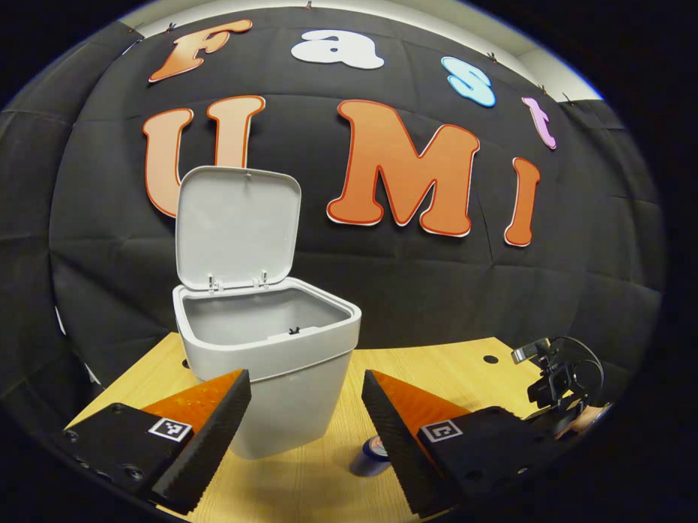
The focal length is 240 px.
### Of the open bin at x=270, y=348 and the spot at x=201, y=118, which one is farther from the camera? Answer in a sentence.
The spot at x=201, y=118 lies farther out.

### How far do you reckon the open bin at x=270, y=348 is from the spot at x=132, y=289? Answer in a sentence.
It's about 21.7 in.

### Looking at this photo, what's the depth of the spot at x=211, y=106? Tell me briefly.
Roughly 13.7 in.

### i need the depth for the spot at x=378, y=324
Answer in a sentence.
I'd say 24.2 in.

